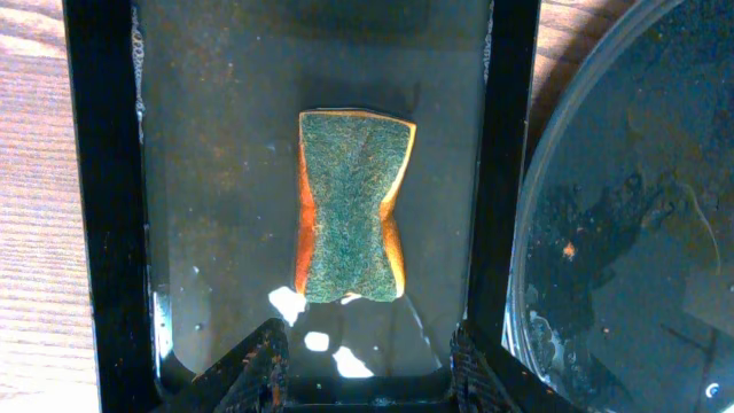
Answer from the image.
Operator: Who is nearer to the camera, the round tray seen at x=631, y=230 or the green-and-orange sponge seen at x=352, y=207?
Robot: The green-and-orange sponge.
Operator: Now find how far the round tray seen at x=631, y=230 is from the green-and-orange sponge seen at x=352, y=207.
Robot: 16.6 centimeters.
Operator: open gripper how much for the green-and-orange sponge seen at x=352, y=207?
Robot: 4.3 centimeters.
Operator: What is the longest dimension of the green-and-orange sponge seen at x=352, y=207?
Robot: 8.6 centimeters.
